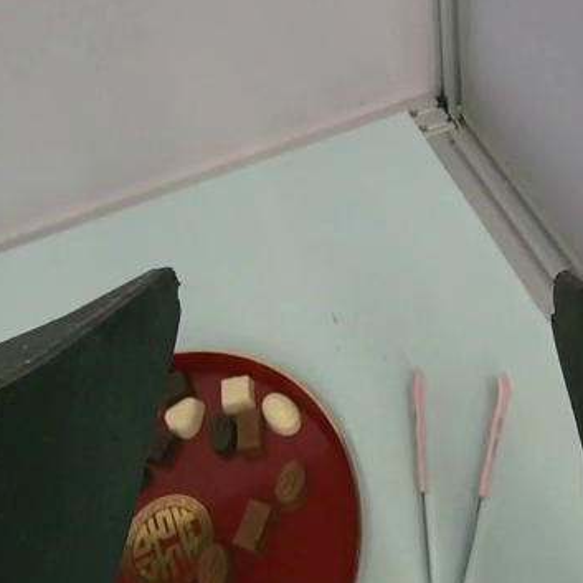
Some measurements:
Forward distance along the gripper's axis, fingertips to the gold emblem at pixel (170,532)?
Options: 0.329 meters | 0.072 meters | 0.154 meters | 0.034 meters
0.034 meters

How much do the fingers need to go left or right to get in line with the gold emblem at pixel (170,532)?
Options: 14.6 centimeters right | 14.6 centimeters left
14.6 centimeters left

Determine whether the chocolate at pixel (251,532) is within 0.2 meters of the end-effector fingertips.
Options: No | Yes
No

